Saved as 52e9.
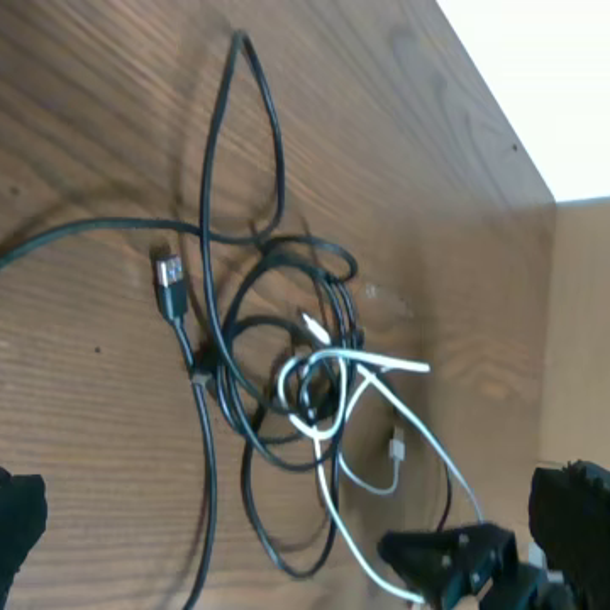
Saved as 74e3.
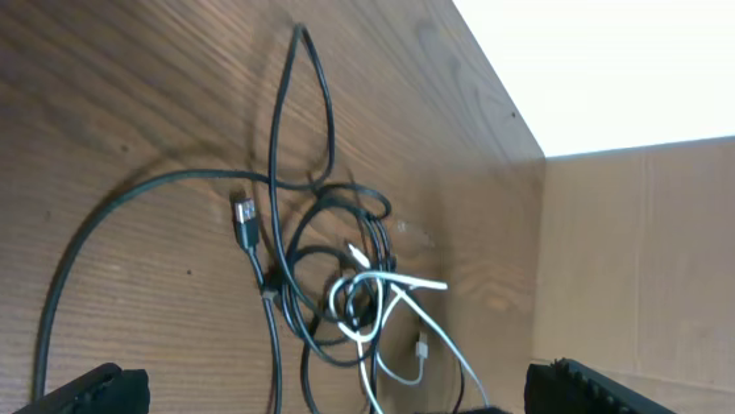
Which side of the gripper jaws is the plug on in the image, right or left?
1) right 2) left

2

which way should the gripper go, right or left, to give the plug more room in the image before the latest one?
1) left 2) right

2

